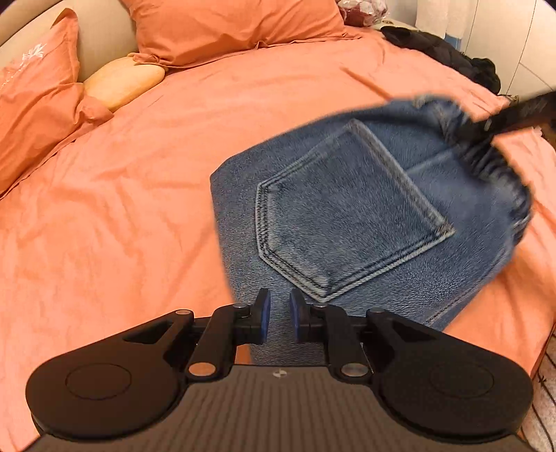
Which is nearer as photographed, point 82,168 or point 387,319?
point 387,319

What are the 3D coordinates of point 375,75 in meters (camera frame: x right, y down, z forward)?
(0.211, -0.342, 0.470)

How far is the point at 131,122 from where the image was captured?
0.42 metres

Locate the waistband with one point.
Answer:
(487, 153)

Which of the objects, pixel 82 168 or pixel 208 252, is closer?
pixel 208 252

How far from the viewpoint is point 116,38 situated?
48.2 centimetres

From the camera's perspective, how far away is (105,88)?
1.466 feet

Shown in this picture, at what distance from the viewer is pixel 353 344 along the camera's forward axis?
7.1 cm

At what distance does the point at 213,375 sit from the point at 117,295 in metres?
0.25

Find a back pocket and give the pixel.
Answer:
(347,216)

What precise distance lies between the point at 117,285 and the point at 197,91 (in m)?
0.40

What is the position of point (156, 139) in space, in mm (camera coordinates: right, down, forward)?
(-202, -151, 376)

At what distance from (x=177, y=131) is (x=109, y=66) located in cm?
43.0

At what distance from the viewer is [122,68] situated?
1.549ft

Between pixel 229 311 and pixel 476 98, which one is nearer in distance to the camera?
pixel 229 311

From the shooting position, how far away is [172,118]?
407mm

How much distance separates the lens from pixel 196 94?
0.45 meters

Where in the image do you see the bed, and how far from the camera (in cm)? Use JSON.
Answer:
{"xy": [121, 208], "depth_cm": 30.4}

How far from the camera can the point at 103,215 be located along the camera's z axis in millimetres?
301

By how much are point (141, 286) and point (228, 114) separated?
0.30m
